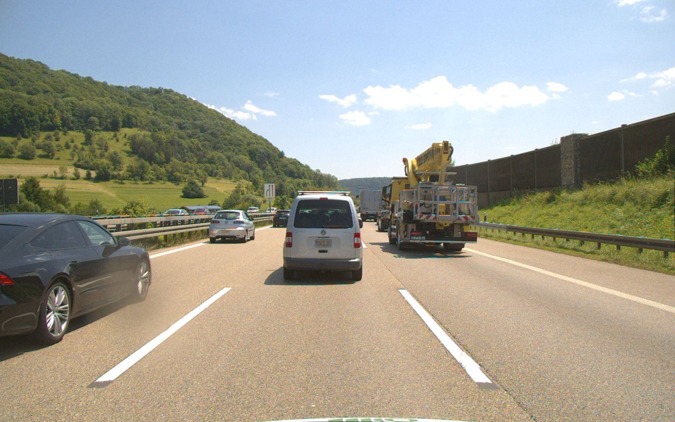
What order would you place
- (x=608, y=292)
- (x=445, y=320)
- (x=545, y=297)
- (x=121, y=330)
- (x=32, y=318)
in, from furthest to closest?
1. (x=608, y=292)
2. (x=545, y=297)
3. (x=445, y=320)
4. (x=121, y=330)
5. (x=32, y=318)

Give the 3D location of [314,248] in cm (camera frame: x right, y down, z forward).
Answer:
(-58, 79, 1159)

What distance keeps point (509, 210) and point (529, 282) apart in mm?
31092

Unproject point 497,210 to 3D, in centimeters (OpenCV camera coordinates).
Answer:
(1222, 19, 4480)

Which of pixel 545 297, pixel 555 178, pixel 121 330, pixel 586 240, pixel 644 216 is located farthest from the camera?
pixel 555 178

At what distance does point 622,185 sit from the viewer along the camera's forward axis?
91.2 feet

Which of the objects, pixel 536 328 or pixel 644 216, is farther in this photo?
pixel 644 216

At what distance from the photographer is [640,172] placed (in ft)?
87.6

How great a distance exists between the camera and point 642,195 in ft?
82.1

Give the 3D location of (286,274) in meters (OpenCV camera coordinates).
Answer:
(-1.20, 1.35, 12.00)

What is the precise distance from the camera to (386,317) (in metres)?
8.09

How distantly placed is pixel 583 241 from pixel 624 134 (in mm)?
12617

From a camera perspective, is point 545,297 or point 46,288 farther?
point 545,297

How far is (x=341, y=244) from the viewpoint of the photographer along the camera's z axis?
38.2 ft

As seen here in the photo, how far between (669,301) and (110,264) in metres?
8.93

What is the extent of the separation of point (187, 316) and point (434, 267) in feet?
27.8

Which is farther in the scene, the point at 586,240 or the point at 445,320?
the point at 586,240

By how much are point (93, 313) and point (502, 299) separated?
654cm

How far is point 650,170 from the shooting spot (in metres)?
26.2

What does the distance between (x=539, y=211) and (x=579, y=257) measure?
17643mm

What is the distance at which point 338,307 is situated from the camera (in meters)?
8.90

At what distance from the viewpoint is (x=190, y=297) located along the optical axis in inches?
384

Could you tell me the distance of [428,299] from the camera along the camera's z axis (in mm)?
9585
